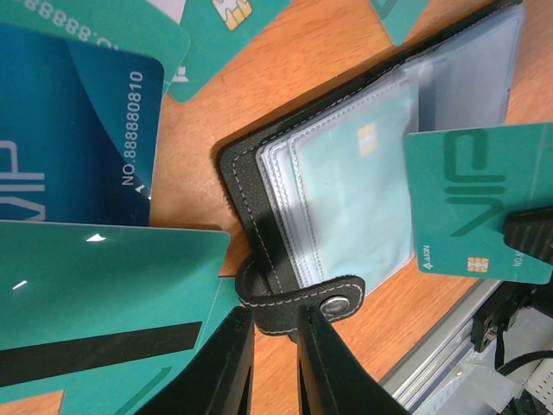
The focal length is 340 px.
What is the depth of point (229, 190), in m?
0.10
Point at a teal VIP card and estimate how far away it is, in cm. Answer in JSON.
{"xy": [471, 176], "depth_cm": 12.6}
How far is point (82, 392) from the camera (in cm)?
10.3
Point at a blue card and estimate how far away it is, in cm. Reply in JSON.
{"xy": [81, 103], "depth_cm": 7.2}
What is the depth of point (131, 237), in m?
0.09
